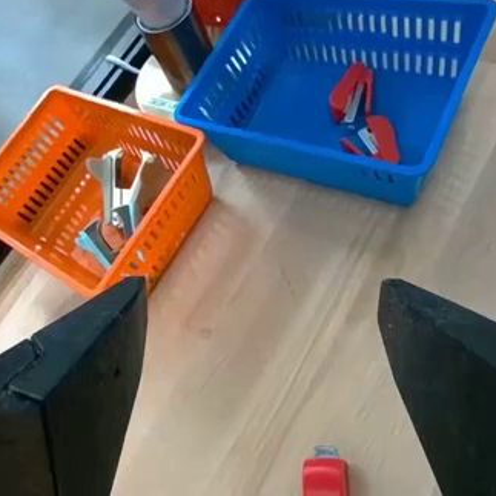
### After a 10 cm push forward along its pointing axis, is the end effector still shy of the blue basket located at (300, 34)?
Yes.

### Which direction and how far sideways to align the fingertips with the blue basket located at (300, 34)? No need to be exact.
I need to move sideways to line up with the blue basket located at (300, 34), and the move is 4 cm right.

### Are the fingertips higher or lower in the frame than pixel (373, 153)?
In the frame, the fingertips appear lower than pixel (373, 153).

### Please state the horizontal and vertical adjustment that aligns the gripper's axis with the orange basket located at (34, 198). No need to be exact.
In gripper coordinates, pointing the fingers straight at the orange basket located at (34, 198) calls for a shift of 15 cm left and 5 cm down.

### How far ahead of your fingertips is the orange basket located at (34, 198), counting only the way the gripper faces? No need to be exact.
Depth-wise, along the approach, the orange basket located at (34, 198) lies in front of the fingers by 26 cm.

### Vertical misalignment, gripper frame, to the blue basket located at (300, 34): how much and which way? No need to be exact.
For the arm to point straight at the blue basket located at (300, 34), its up/down shift in the gripper's own frame is 6 cm up.

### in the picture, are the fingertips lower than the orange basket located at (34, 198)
Yes.

